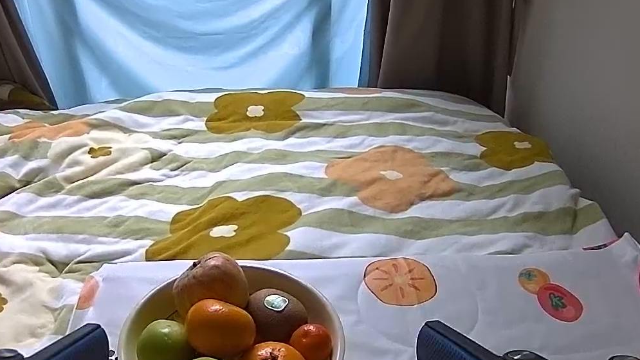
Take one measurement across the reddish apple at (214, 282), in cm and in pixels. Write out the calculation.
Actual size ≈ 6.7 cm
Opposite edges: (172, 290), (246, 277)
Size in the image = √((246 − 172)² + (290 − 277)²) = 75 px
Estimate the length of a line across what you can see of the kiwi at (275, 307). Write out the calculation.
Actual size ≈ 5.1 cm
Opposite edges: (267, 288), (288, 338)
Size in the image = √((288 − 267)² + (338 − 288)²) = 54 px
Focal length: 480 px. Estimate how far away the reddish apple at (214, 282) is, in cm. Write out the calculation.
Distance = focal length × actual size / size in the image = 480 × 6.7 / 75 = 42.9 cm
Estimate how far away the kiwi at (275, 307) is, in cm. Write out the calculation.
Distance = focal length × actual size / size in the image = 480 × 5.1 / 54 = 45.3 cm
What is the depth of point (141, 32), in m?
1.58
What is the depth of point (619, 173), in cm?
98.9
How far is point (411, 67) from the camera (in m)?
1.55
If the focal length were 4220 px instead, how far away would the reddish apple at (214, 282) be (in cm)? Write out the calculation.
Distance = focal length × actual size / size in the image = 4220 × 6.7 / 75 = 377.0 cm
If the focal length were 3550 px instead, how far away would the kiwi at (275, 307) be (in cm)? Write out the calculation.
Distance = focal length × actual size / size in the image = 3550 × 5.1 / 54 = 335.3 cm
